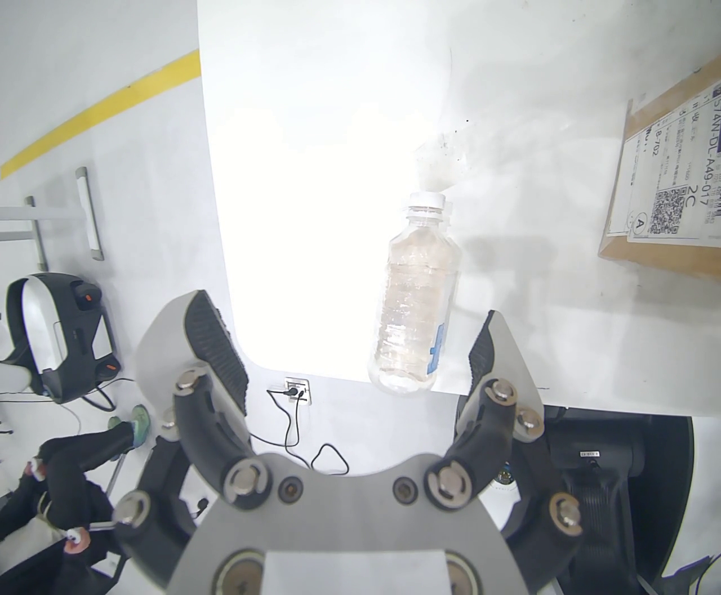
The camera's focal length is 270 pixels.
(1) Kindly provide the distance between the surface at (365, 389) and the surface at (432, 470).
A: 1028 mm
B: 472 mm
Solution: A
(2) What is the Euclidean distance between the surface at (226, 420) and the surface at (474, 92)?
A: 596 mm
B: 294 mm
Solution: B
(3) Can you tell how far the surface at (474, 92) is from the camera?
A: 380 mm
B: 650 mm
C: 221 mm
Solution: C
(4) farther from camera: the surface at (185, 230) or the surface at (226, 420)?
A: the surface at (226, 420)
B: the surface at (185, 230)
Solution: B
